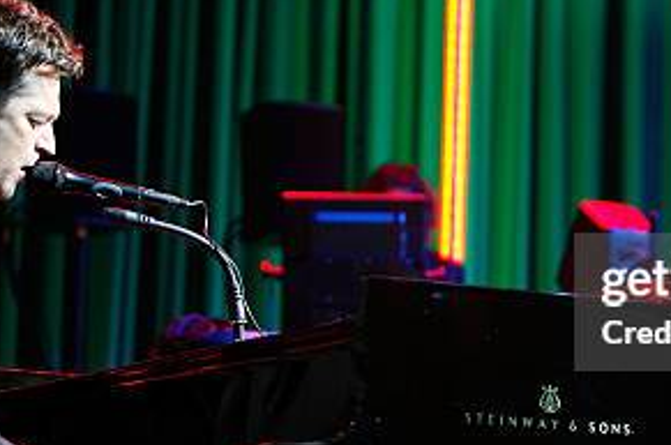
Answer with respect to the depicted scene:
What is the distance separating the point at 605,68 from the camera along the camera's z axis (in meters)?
7.78

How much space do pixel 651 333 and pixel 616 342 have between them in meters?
0.06

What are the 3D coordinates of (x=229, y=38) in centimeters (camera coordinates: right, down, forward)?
(-44, -77, 747)

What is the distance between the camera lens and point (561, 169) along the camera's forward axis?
767 centimetres

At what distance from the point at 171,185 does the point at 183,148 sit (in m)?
0.16

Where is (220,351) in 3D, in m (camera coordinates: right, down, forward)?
(-0.19, 0.21, 2.96)

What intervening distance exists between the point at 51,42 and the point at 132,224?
1.50 ft

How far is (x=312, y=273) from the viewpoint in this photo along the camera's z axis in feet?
18.4

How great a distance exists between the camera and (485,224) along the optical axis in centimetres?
762

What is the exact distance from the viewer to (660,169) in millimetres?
7780

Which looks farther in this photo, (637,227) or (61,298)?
(61,298)

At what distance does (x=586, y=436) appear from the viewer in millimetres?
2851

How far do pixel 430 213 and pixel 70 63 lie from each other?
2796mm

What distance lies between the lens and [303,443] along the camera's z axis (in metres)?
2.73

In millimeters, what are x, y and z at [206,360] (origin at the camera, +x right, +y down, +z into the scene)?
(-211, 227, 2982)

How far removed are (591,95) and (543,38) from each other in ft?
1.07

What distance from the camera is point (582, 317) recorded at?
9.35 ft

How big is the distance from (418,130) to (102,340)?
1577 millimetres

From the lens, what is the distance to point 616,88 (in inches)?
306
